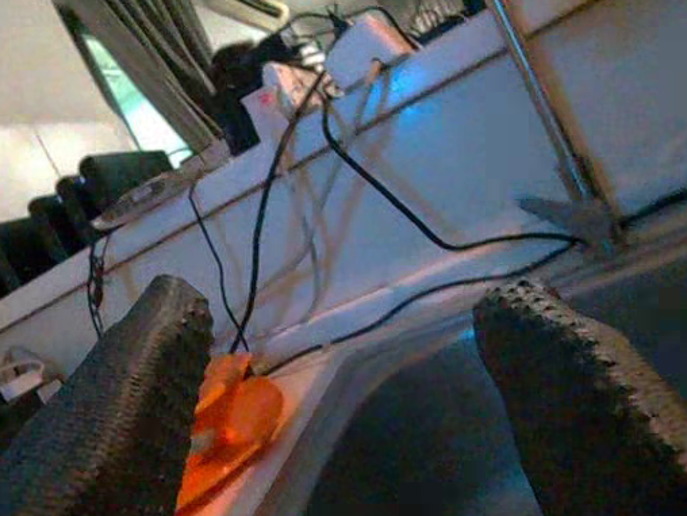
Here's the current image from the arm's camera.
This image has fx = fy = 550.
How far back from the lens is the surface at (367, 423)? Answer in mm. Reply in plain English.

In camera coordinates, the surface at (367, 423) has a depth of 423mm.

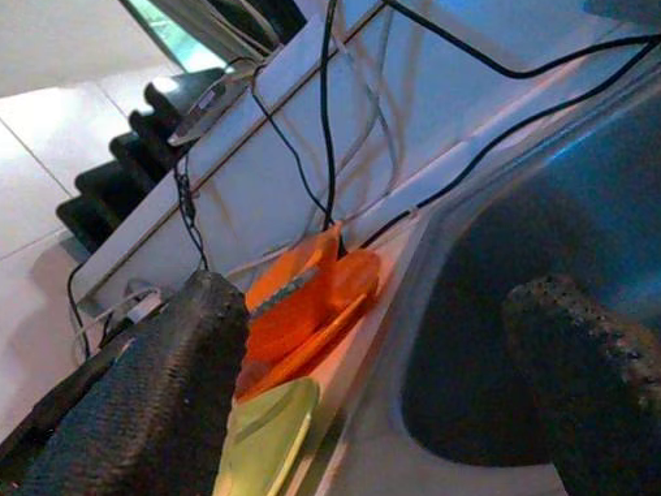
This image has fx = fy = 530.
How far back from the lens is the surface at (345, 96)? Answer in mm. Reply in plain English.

In camera coordinates, the surface at (345, 96) has a depth of 560mm.

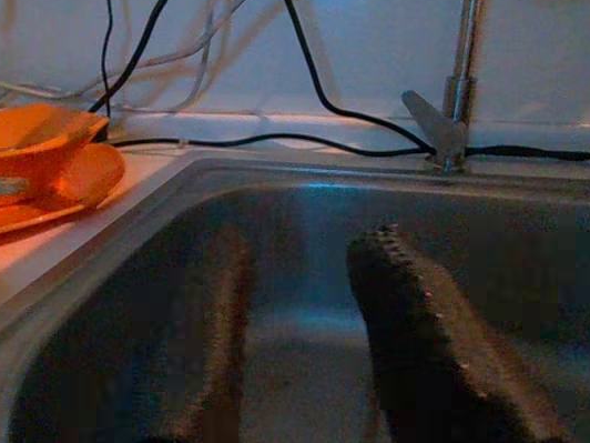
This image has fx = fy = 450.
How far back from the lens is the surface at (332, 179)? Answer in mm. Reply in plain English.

In camera coordinates, the surface at (332, 179) has a depth of 411mm.

